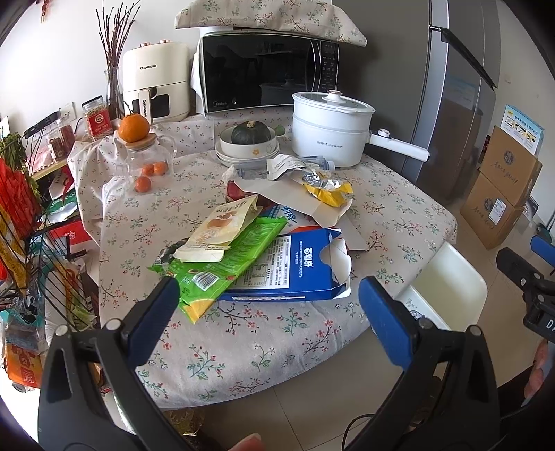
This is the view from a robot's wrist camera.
nearer the camera, point (386, 119) or point (298, 271): Point (298, 271)
camera-to-point (342, 248) distance: 272 mm
point (264, 339) distance to camera: 235 mm
point (219, 186) observed depth: 486 mm
farther item, point (295, 360) vs point (287, 204): Point (287, 204)
true distance point (219, 186) to point (342, 248): 324 mm
